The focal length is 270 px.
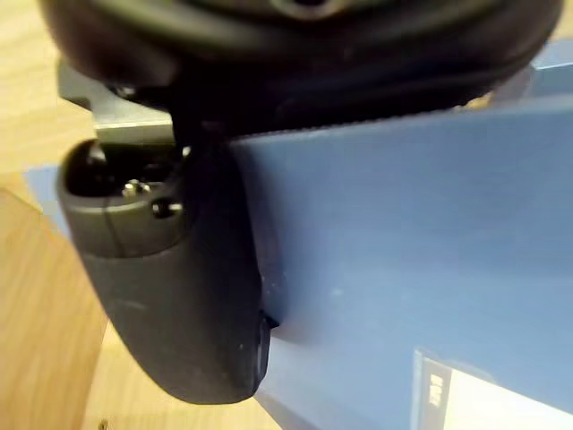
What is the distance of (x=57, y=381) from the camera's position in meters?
0.318

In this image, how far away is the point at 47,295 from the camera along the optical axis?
1.043 feet

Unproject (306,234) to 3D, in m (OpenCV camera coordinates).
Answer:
(0.004, 0.004, 0.069)

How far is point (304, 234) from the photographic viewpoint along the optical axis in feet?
0.226

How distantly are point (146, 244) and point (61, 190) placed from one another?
17 mm

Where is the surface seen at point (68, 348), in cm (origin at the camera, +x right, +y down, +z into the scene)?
(-28.2, 16.4, 33.8)

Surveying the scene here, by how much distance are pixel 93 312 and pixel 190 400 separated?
0.406m

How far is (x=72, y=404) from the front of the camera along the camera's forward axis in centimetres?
33.3

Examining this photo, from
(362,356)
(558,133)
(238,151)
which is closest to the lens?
(558,133)

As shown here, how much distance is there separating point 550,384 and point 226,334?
0.078 metres

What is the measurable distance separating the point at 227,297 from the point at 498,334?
0.063 m

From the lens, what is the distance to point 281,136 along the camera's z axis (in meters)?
0.057

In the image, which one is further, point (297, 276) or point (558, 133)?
point (297, 276)

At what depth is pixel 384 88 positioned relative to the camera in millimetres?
48

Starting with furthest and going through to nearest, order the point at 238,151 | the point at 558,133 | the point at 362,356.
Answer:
the point at 362,356
the point at 238,151
the point at 558,133

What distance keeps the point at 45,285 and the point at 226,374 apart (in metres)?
0.372

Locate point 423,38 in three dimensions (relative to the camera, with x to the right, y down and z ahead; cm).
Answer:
(2.0, -2.7, 4.0)

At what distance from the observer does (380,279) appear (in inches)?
2.66

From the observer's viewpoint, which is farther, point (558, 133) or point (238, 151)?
point (238, 151)

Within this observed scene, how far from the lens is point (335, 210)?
62 mm

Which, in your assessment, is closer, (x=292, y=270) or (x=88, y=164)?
(x=88, y=164)

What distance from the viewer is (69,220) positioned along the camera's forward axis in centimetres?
4.6

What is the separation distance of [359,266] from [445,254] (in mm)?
19
